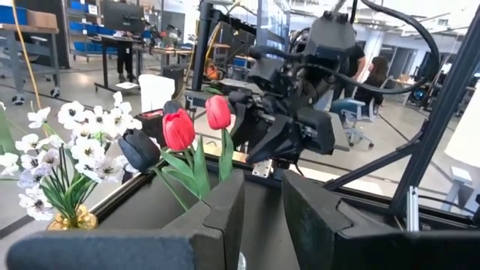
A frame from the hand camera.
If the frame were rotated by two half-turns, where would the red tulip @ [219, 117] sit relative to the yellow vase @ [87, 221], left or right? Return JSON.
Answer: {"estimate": "right"}
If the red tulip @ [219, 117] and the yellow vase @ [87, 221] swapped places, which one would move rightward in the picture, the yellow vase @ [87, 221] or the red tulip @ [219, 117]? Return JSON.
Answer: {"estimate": "the yellow vase"}
